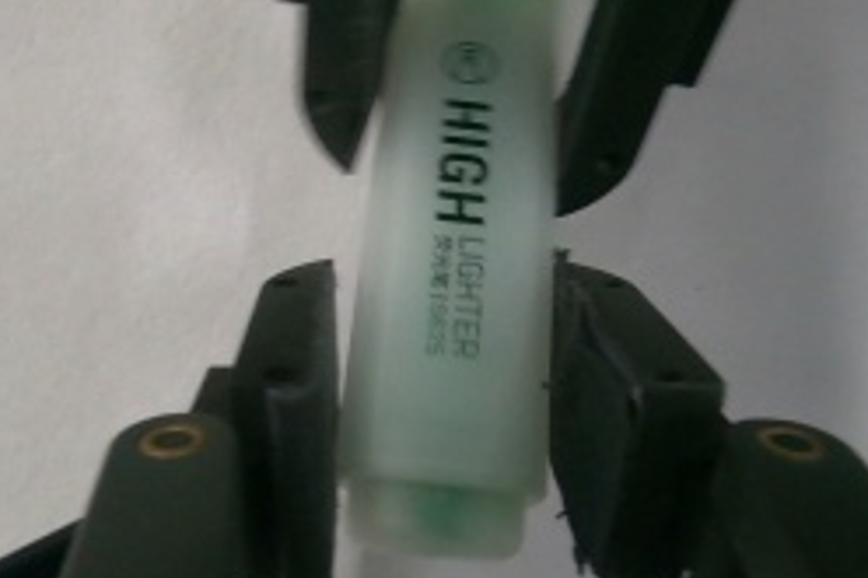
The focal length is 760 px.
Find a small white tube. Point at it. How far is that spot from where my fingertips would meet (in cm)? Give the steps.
Where the fingertips would meet: at (422, 366), depth ~ 10.8 cm
Small white tube: at (446, 359), depth ~ 8.3 cm
Forward = object depth - fingertip depth = 8.3 - 10.8 = -2.5 cm
Right of the fingertips ~ 0.2 cm
Down from the fingertips ~ 0.0 cm
Distance = sqrt(forward**2 + right**2 + down**2) = sqrt((-2.5)**2 + 0.2**2 + 0.0**2) = 2.5 cm
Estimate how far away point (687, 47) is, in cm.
8.6
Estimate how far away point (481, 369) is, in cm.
8.3
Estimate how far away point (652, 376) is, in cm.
7.3
